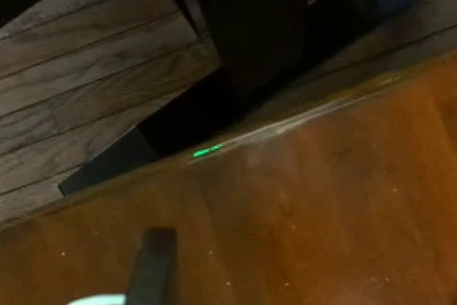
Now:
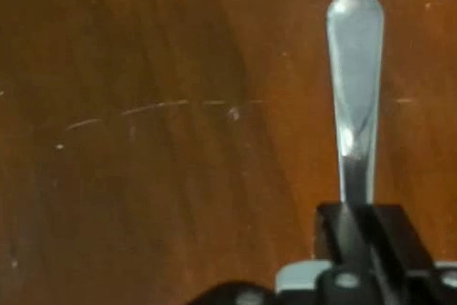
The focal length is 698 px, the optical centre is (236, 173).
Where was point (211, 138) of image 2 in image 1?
out of view
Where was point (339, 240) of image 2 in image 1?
on the gripper
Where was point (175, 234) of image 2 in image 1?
out of view
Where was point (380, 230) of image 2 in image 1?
on the gripper
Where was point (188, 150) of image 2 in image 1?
out of view
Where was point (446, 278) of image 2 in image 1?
on the gripper
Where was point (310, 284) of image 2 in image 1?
on the gripper
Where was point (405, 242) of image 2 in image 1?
on the gripper
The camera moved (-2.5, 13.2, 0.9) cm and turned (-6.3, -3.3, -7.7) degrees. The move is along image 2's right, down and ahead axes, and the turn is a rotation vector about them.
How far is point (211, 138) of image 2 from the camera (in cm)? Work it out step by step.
In image 1: out of view, so can't triangulate
Estimated depth ~ 25.8 cm
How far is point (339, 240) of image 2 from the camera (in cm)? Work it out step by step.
In image 1: it moves with the camera, so can't triangulate
Estimated depth ~ 14.8 cm
